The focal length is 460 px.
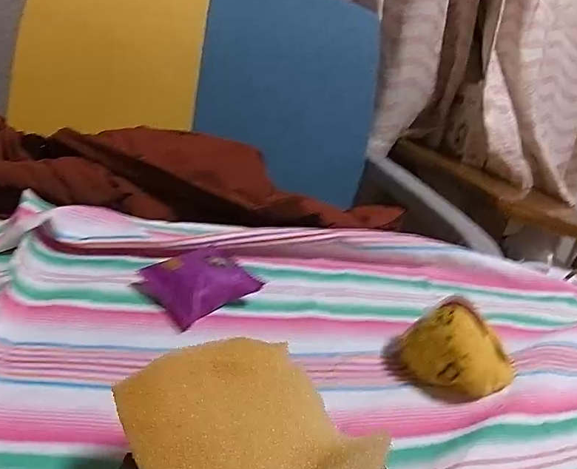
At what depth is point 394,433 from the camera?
0.713 feet

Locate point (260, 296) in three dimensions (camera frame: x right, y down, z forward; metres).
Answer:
(-0.020, 0.043, 0.313)

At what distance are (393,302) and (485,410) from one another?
122 millimetres

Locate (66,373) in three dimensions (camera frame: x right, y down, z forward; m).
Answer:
(-0.110, 0.065, 0.199)

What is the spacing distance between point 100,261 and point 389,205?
0.70 m

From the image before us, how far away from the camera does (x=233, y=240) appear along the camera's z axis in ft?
1.12

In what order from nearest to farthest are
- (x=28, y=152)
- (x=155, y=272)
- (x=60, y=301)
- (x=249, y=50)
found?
(x=60, y=301), (x=155, y=272), (x=28, y=152), (x=249, y=50)

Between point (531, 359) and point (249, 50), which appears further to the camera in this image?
point (249, 50)

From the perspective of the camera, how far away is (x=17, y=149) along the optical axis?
19.76 inches

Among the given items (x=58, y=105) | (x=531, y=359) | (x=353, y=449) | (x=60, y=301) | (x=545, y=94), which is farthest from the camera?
(x=545, y=94)

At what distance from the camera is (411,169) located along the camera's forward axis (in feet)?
3.82

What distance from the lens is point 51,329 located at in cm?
22.4

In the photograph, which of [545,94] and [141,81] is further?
[545,94]

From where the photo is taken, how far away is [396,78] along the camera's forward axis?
1.07 m

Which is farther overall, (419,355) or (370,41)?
(370,41)

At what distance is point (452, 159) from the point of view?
113.8 cm

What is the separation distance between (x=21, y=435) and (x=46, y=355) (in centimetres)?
5.6

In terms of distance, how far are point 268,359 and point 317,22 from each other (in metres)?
0.92

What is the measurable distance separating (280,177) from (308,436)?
84.4 cm

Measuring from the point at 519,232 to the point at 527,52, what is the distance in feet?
1.66

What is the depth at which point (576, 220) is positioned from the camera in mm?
984

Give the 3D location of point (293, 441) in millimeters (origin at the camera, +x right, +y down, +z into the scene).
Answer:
(2, 48, 98)

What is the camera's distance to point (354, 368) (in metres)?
0.26
